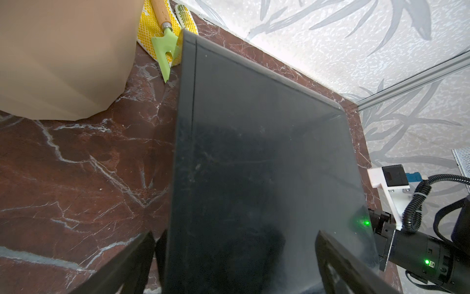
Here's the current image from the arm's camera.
gripper pushed 0.03 meters where it points... still short of the beige pot at pixel <63, 55>?

Yes

What planar nudge makes the fingers point straight at the beige pot at pixel <63, 55>?

Before approaching the beige pot at pixel <63, 55>, the arm must first move 0.114 meters to the left and 0.089 meters up.

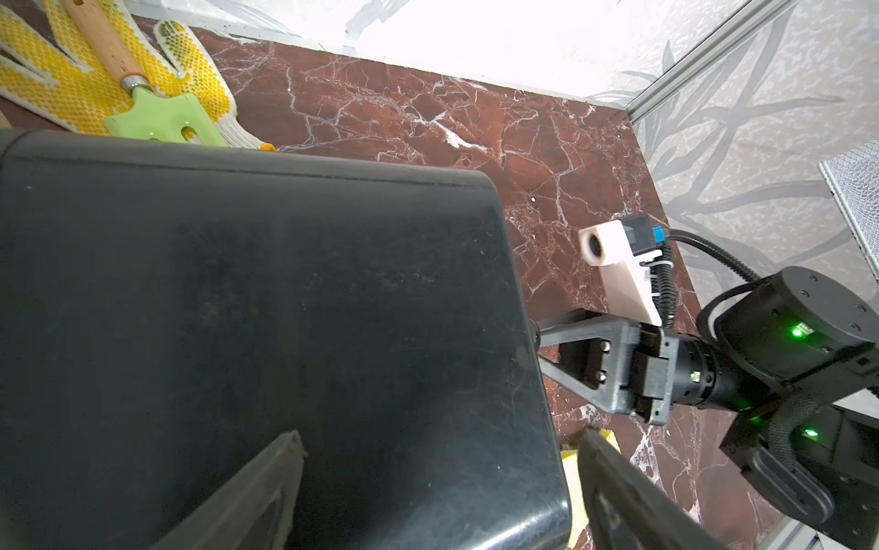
gripper pushed 0.3 meters where it points... still short of the green trowel at pixel <157, 119>?

No

What planar nudge makes the fingers point straight at the green trowel at pixel <157, 119>?

Before approaching the green trowel at pixel <157, 119>, the arm must first move 0.239 meters to the left and 0.079 meters up.

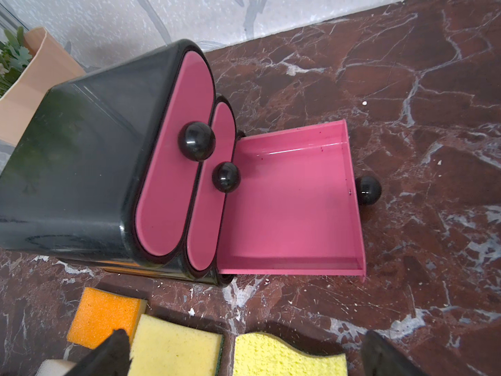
gripper pushed 0.3 meters where it points... still short of the empty pink drawer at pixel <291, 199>?

No

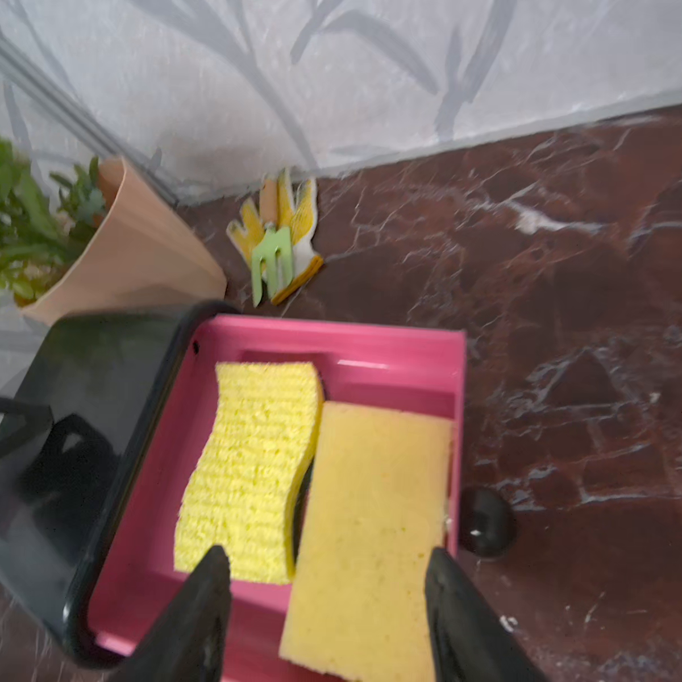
gripper pushed 0.2 meters where it points... still short of the flat paler sponge at pixel <373, 518>?

No

